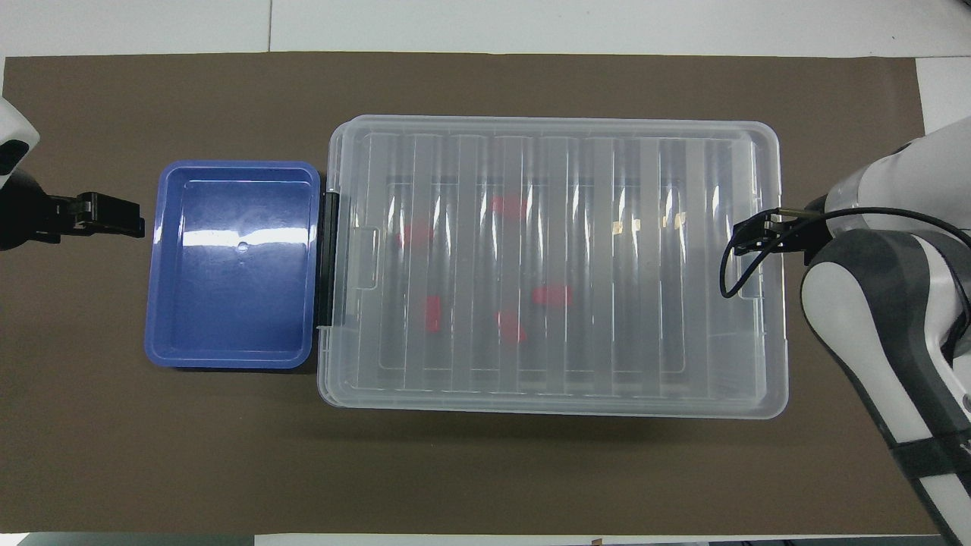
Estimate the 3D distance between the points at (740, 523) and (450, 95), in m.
0.838
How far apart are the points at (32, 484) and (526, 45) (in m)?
1.075
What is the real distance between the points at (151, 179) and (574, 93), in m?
0.733
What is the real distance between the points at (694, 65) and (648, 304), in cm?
47.8
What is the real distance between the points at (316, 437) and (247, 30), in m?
0.710
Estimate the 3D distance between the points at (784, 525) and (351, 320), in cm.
73.6
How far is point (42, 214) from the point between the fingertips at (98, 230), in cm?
12.2
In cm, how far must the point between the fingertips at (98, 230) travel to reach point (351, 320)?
29.1
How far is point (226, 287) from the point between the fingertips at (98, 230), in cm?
29.5
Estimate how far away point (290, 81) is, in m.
0.892
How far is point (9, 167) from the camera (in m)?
0.389
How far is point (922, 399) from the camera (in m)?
0.333
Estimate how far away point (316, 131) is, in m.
0.885
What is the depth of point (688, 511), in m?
0.814
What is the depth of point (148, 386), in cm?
83.7
